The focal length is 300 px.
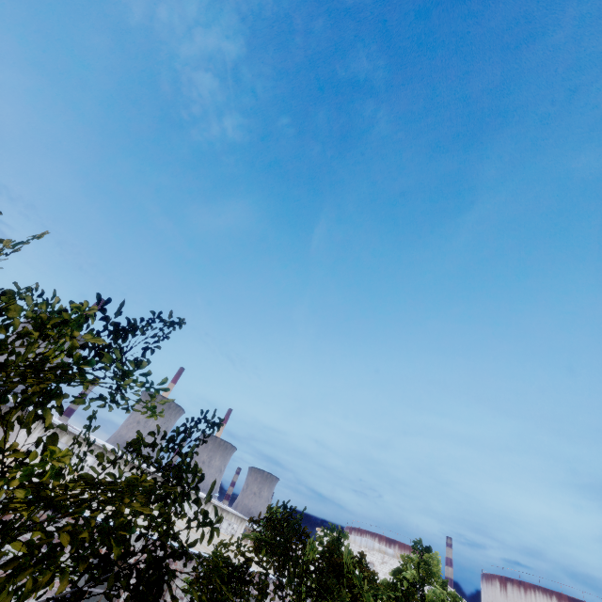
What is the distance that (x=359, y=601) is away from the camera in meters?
9.53

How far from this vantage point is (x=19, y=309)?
4473mm

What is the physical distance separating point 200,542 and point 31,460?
5.82 feet

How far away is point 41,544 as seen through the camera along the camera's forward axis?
244cm

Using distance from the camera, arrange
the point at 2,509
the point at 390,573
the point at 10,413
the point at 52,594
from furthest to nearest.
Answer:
the point at 390,573, the point at 52,594, the point at 10,413, the point at 2,509

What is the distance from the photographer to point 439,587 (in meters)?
30.3

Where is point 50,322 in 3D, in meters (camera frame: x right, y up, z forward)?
(-2.70, -0.23, 3.24)

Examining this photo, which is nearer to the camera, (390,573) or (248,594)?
(248,594)

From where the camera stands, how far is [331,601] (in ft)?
25.5

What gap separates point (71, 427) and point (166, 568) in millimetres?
34124

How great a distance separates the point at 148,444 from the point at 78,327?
2.81m

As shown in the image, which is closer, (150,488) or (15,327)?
(150,488)

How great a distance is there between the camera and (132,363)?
4445 millimetres

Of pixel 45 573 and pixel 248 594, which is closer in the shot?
pixel 45 573

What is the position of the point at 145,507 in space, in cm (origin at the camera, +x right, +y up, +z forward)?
(-152, -202, 295)

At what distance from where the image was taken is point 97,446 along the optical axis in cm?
2884

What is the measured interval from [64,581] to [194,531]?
16.8m

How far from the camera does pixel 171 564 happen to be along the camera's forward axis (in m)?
11.1

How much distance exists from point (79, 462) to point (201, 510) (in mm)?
3179

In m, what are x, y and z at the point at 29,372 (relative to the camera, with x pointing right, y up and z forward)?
(-2.16, -0.57, 2.40)

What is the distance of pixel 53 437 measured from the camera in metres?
3.05

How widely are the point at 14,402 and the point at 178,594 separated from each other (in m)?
13.3

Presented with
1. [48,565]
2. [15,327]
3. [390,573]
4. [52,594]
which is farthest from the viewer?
[390,573]
